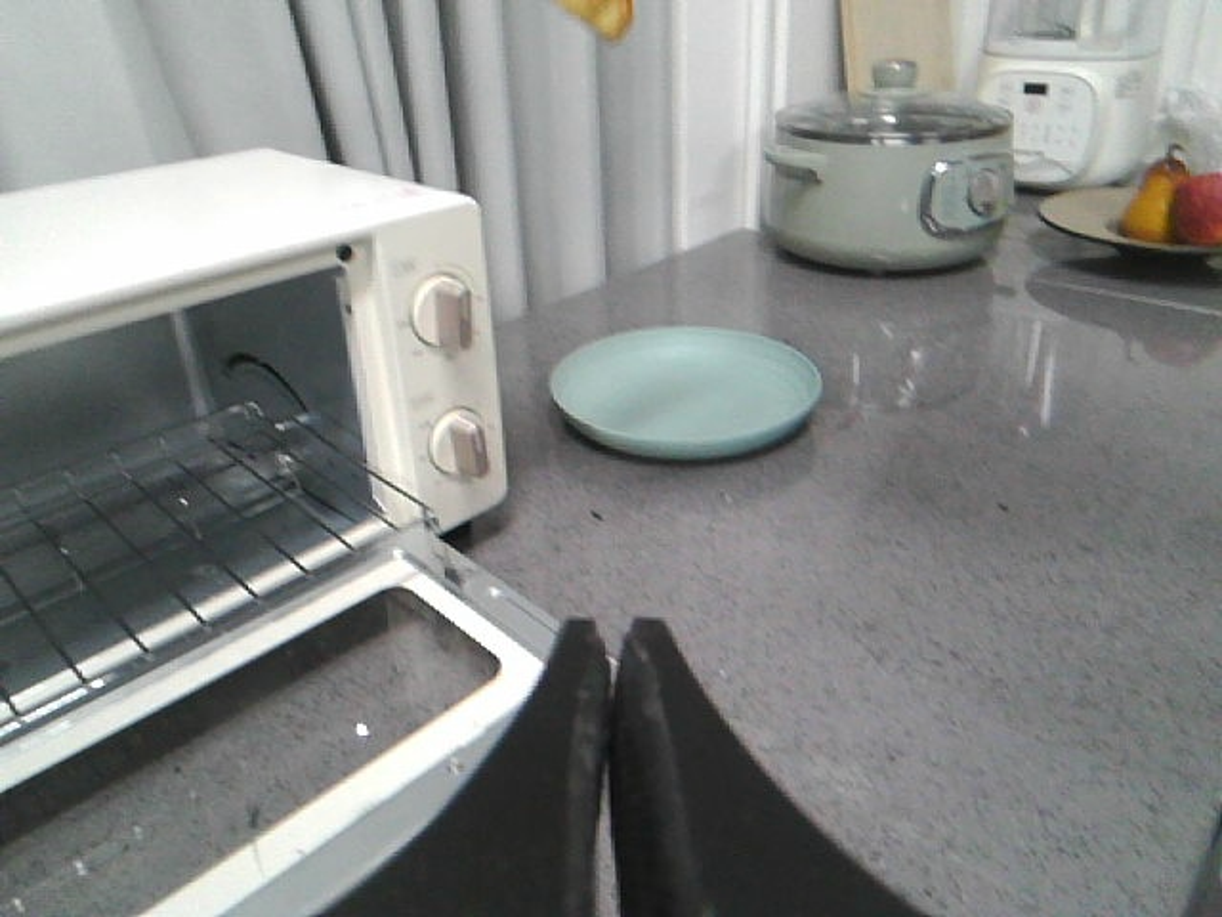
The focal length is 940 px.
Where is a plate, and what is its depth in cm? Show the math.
Location: (680, 390)
Edge pixels: (552, 393), (820, 393)
Apparent span = 820 − 552 = 268 px
Real span ≈ 19.4 cm
Distance from the camera = focal length × real span ÷ apparent span = 940 × 19.4 ÷ 268 = 68.0 cm
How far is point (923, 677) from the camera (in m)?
0.444
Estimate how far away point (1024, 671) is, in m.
0.443
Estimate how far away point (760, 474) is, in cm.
61.0
